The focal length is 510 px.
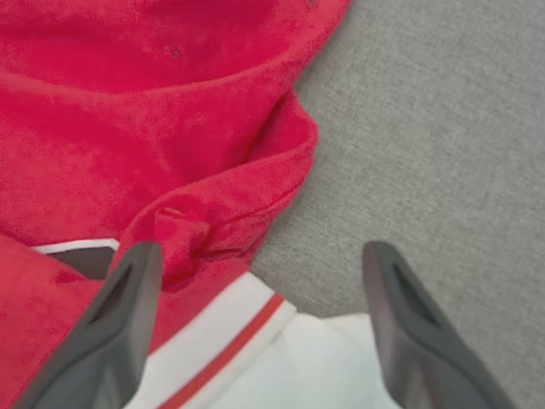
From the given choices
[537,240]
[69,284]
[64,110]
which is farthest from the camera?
[537,240]

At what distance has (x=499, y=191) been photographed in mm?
215

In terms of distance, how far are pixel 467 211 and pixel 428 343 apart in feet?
0.46

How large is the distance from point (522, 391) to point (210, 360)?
124 millimetres

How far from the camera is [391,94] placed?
0.736ft

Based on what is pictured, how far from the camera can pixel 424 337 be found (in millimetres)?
83

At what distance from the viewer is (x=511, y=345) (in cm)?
19.4

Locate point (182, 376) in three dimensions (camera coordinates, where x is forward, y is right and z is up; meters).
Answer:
(0.142, -0.026, -0.049)

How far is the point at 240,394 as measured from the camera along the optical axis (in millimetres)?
143

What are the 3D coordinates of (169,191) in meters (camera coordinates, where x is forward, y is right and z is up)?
(0.175, -0.036, 0.005)

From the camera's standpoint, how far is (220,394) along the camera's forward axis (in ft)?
0.47

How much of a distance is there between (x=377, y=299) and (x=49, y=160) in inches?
5.09

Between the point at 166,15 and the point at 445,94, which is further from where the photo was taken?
the point at 445,94

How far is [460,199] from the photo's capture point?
211 millimetres

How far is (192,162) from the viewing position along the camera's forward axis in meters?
0.18

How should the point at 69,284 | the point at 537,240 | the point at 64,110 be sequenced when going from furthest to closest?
the point at 537,240 → the point at 64,110 → the point at 69,284

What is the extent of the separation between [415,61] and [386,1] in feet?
0.11

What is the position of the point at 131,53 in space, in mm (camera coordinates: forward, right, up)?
(190, -53, 56)

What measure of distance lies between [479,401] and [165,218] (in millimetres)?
111

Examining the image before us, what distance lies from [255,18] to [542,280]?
15.7 centimetres

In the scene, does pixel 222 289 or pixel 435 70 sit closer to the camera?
pixel 222 289

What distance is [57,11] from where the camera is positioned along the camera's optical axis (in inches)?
7.21
